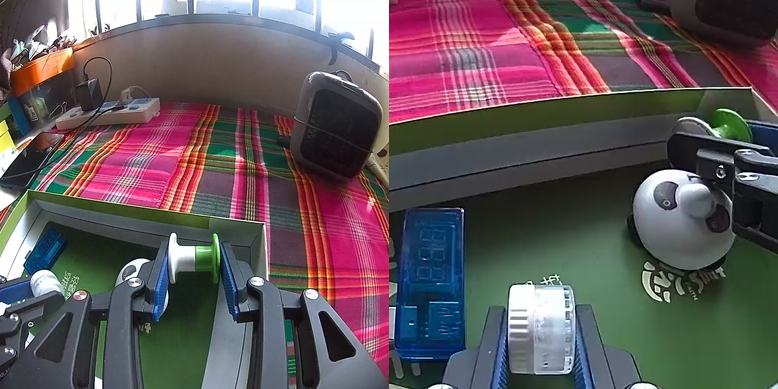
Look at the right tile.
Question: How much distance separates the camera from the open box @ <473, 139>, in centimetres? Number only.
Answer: 15.2

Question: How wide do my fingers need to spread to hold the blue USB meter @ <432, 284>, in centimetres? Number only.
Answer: 2.1

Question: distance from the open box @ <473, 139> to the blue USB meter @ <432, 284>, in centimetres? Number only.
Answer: 6.2

